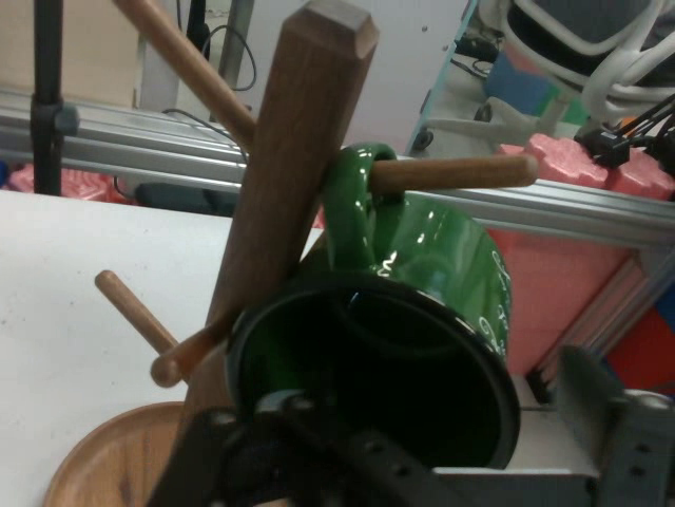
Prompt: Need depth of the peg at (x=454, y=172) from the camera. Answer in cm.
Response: 18.5

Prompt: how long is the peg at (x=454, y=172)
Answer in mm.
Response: 50

